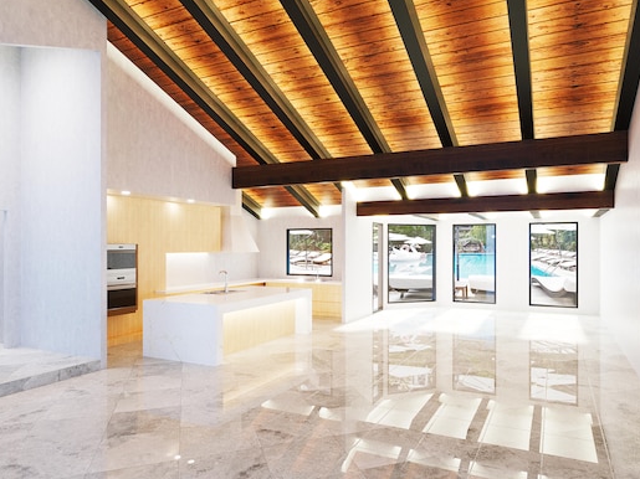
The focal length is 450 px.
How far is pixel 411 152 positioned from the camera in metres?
6.30

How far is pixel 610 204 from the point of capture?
7.40 meters

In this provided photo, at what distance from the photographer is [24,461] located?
3.23 m

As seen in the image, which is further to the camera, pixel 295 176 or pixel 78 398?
pixel 295 176

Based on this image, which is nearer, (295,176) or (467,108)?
(467,108)

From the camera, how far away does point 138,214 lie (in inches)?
285

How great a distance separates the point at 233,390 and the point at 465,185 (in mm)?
5377

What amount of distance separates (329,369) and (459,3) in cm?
420

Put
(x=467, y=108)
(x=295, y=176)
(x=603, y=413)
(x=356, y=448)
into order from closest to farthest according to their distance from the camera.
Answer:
1. (x=356, y=448)
2. (x=603, y=413)
3. (x=467, y=108)
4. (x=295, y=176)

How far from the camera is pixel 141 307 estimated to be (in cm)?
742

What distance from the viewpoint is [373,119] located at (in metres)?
6.24

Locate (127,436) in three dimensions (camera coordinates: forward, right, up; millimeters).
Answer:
(3608, -1488, -1530)

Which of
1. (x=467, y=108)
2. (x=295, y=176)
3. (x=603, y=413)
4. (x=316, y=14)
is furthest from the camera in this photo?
(x=295, y=176)

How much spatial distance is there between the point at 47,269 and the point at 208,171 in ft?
9.05

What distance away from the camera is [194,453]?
3.26 metres

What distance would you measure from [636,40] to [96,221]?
6.05m

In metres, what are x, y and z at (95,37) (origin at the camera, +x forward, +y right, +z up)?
(5.49, -2.59, 2.34)

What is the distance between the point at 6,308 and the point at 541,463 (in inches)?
250

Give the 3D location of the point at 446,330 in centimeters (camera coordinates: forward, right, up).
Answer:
(813, 232, -166)

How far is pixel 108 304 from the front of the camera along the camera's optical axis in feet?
22.1

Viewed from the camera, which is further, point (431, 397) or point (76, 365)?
point (76, 365)

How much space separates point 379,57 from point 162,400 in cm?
434

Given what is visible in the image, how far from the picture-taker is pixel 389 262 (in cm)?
1162
